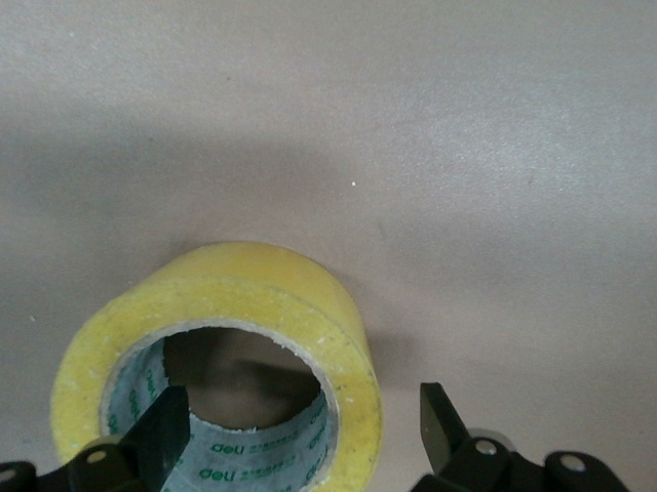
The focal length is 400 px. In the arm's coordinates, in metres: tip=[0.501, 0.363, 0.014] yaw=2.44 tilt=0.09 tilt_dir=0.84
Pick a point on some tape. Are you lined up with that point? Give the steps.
Tape: at (263, 289)
Where the gripper would land: (306, 374)
Gap right in the picture ≈ -0.009 m
Gap up in the picture ≈ 0.055 m
Picture right, in the arm's axes = (cos(yaw), sin(yaw)) = (cos(2.44), sin(2.44)) = (-0.764, 0.645)
Picture up, in the arm's axes = (-sin(yaw), cos(yaw)) = (-0.645, -0.764)
Move = gap right · picture right + gap up · picture up = -0.009 · (-0.764, 0.645) + 0.055 · (-0.645, -0.764) = (-0.029, -0.048) m
New position = tip + move = (0.501, 0.363) + (-0.029, -0.048) = (0.472, 0.315) m
Distance to move = √((-0.029)² + (-0.048)²) = 0.056 m
Lined up (within 0.02 m)? 0.056 ≥ 0.02, so no
